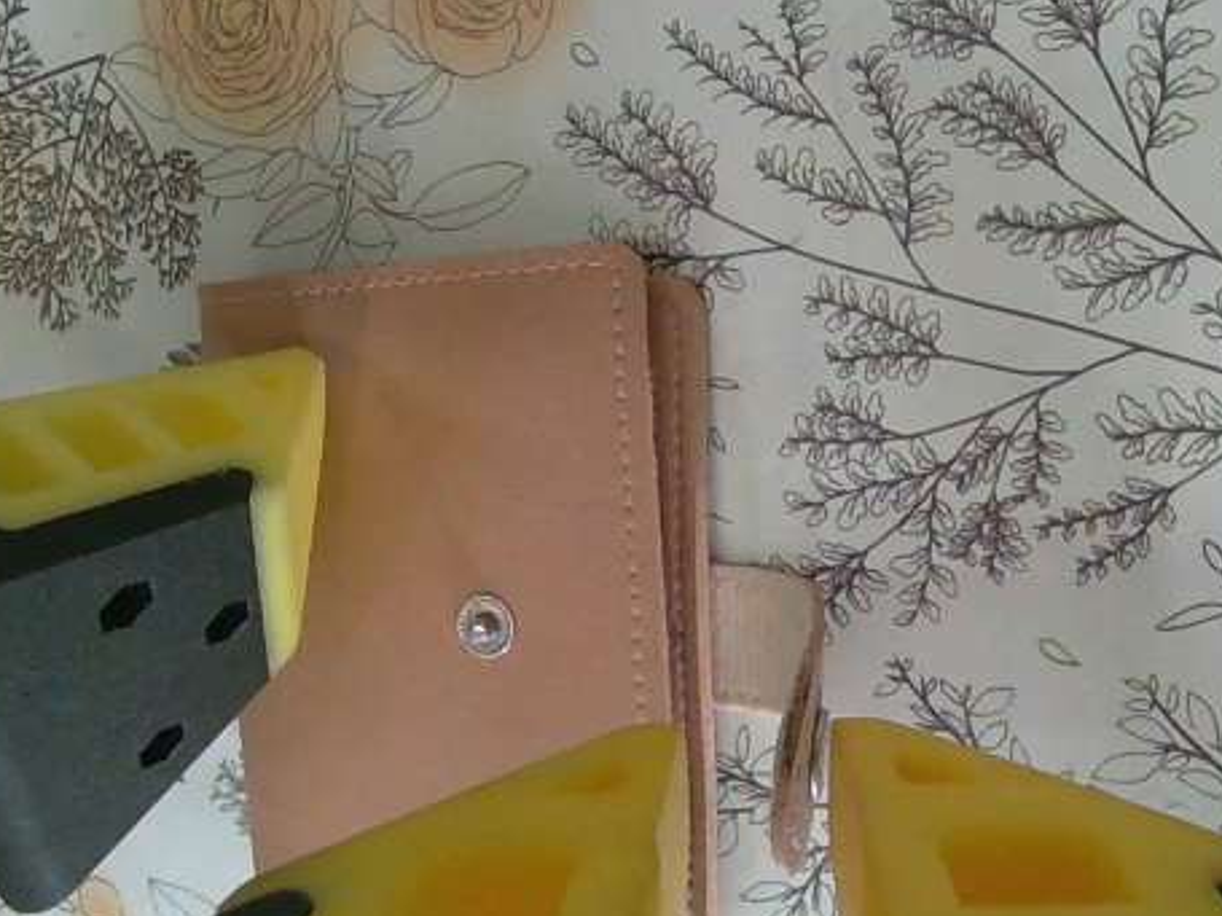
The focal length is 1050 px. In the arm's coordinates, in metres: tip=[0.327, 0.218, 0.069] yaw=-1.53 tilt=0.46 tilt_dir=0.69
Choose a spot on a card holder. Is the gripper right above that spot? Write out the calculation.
Card holder: pixel (514, 603)
Spot straight below the gripper: (870, 597)
Offset right in the picture: about -0.049 m
Offset up in the picture: about -0.001 m
Picture right, in the arm's axes = (cos(yaw), sin(yaw)) = (cos(-1.53), sin(-1.53)) = (0.041, -0.999)
Picture up, in the arm's axes = (-sin(yaw), cos(yaw)) = (0.999, 0.041)
Move = offset right * picture right + offset up * picture up = -0.049 * (0.041, -0.999) + (-0.001) * (0.999, 0.041) = (-0.003, 0.049) m
Target = tip + move = (0.327, 0.218) + (-0.003, 0.049) = (0.324, 0.267) m
Length of the move = sqrt((-0.003)^2 + 0.049^2) = 0.049 m
Lined up (within 0.02 m)? 0.049 >= 0.02, so no
